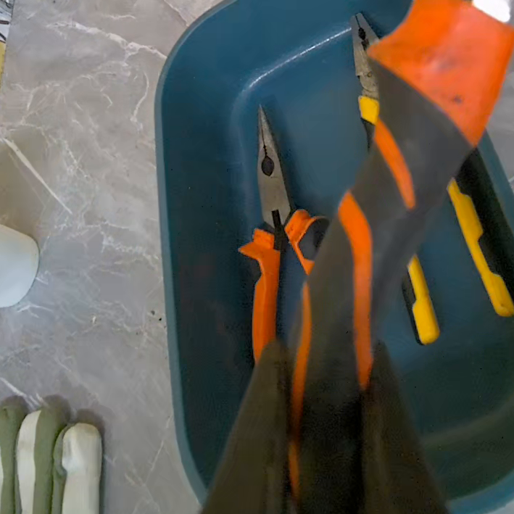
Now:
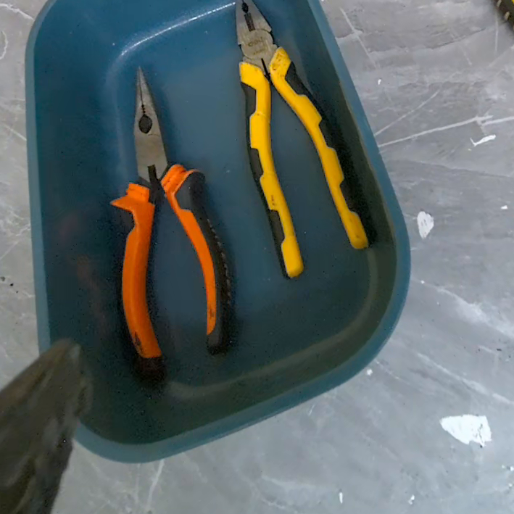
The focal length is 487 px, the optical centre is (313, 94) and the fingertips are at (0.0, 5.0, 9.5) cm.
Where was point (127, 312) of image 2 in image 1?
[258, 365]
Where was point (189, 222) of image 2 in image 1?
[314, 273]
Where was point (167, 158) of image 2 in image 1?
[290, 202]
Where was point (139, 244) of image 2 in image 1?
[267, 294]
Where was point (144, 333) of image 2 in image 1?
[275, 389]
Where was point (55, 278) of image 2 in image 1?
[187, 323]
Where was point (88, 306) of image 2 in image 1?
[222, 354]
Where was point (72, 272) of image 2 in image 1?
[206, 317]
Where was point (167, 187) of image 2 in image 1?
[291, 234]
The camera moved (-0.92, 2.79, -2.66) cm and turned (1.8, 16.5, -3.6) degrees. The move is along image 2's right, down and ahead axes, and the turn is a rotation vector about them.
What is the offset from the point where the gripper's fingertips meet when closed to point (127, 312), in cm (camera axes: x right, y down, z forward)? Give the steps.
Same point in image 1: (258, 365)
Lens distortion: small
Without the rotation = (258, 365) rotated by (-1.8, -16.5, 3.6) degrees = (84, 401)
Disparity in y = 401 - 312 = 89 px
Pixels from centre = 401 - 94 = 307 px
Depth = (focal length * move down - pixels from centre * move ahead) / disparity = (487 * 2.79 - 307 * (-2.66)) / 89 = (1358.73 - (-816.62)) / 89 = 2175.35 / 89 = 24.4 cm
Right of the camera ~ -9.4 cm
Down from the camera ~ 10.3 cm
From the fingertips = (right, down, depth) - fingertips = (-9.4, 10.3, 24.4) - (0.0, 5.0, 9.5) = (-9.4, 5.3, 14.9) cm
Is that point where the fingertips would close? no
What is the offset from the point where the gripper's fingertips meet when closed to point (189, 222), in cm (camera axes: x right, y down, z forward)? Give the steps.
Same point in image 1: (314, 273)
Lens distortion: small
Without the rotation = (314, 273) rotated by (-1.8, -16.5, 3.6) degrees = (156, 295)
Disparity in y = 295 - 222 = 73 px
Pixels from centre = 295 - 94 = 201 px
Depth = (focal length * move down - pixels from centre * move ahead) / disparity = (487 * 2.79 - 201 * (-2.66)) / 73 = (1358.73 - (-534.66)) / 73 = 1893.39 / 73 = 25.9 cm
Right of the camera ~ -6.6 cm
Down from the camera ~ 6.4 cm
From the fingertips = (right, down, depth) - fingertips = (-6.6, 6.4, 25.9) - (0.0, 5.0, 9.5) = (-6.6, 1.4, 16.4) cm
Is that point where the fingertips would close? no
